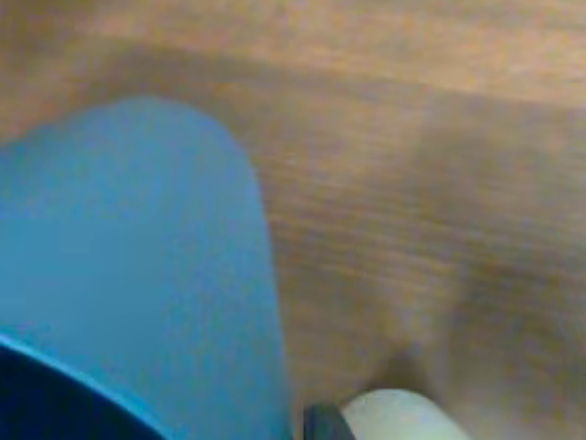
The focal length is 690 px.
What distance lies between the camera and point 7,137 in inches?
13.88

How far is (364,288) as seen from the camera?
1.131ft

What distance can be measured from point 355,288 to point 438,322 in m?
0.04

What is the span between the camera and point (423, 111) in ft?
1.13

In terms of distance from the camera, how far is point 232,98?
34.8 centimetres

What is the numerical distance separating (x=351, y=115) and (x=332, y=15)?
52 millimetres

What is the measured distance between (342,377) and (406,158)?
113mm

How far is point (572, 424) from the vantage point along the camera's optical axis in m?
0.34

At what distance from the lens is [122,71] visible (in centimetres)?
35.0

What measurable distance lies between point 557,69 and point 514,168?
55 millimetres

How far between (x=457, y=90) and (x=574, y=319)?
5.02 inches

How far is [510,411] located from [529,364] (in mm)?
25

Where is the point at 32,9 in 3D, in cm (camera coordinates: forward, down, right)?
(35.3, -10.9, -13.4)

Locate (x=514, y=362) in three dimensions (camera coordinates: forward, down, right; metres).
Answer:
(0.342, 0.070, 0.110)

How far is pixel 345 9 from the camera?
345 millimetres

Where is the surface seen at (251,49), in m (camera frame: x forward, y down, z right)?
(0.347, -0.086, -0.021)

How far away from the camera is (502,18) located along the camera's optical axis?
0.34 metres

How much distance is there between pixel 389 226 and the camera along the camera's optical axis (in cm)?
34.4
